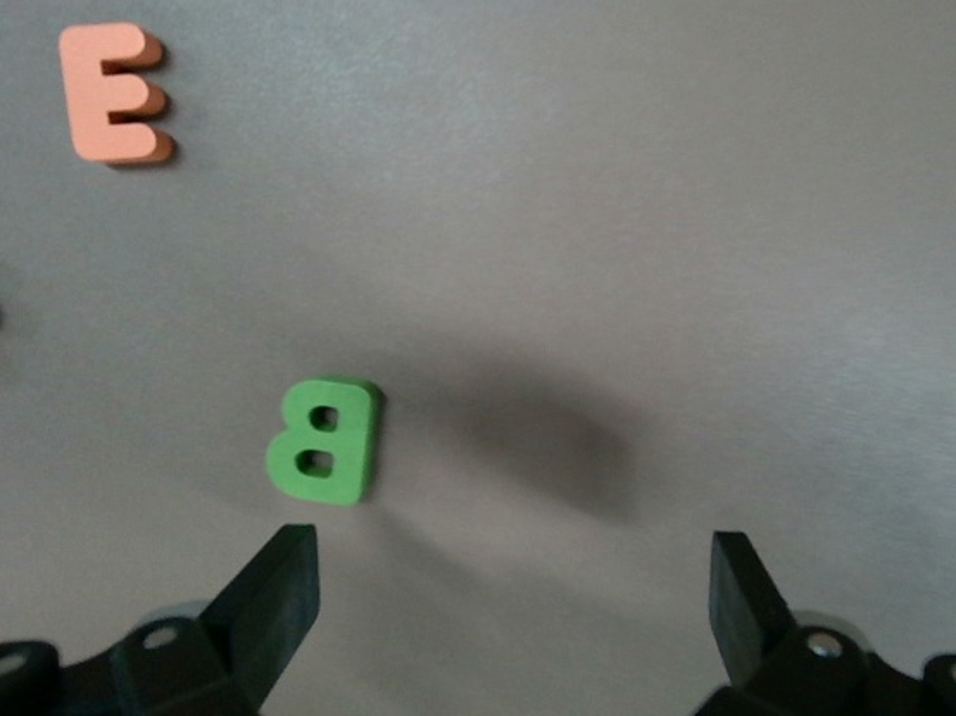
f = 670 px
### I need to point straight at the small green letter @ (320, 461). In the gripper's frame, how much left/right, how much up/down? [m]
0.052 meters left and 0.021 meters up

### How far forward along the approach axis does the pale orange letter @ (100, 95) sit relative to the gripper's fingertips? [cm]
0.5 centimeters

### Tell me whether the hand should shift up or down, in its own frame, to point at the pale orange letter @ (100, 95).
up

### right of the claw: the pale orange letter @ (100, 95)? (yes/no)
no

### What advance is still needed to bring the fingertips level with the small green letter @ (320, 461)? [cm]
1.3 centimeters

